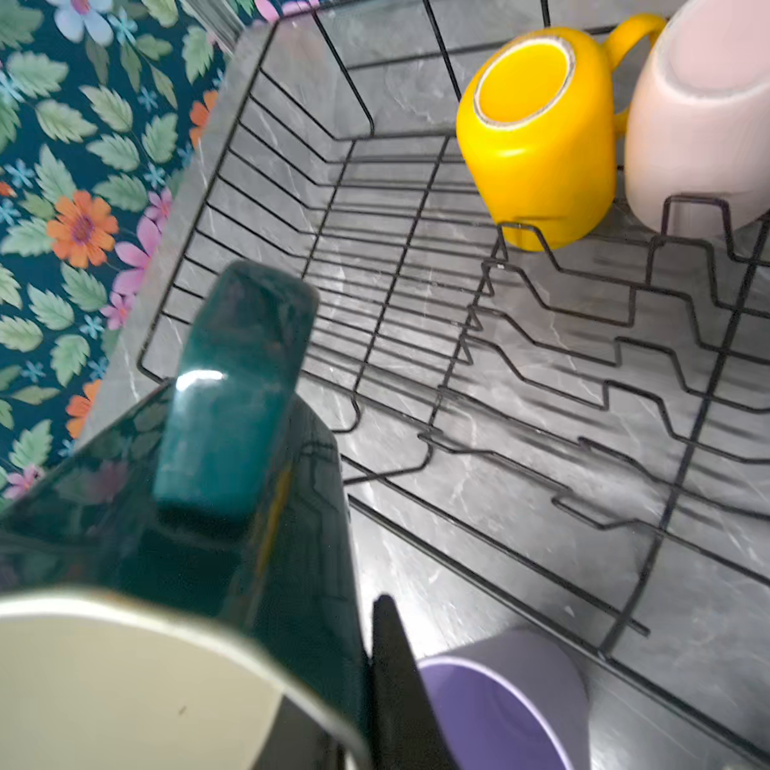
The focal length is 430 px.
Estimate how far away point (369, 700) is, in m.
0.063
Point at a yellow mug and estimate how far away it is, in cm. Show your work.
Pixel: (541, 129)
Edges: (466, 90), (617, 135)
Size in pixels = √((617 − 466)² + (135 − 90)²) = 158 px
Physical size ≈ 8.5 cm
Distance = focal length × physical size ÷ size in pixels = 430 × 8.5 ÷ 158 = 23.1 cm
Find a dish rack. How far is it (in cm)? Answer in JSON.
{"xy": [764, 399], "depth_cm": 24.2}
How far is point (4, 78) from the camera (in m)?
0.544
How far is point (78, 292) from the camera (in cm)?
67.1
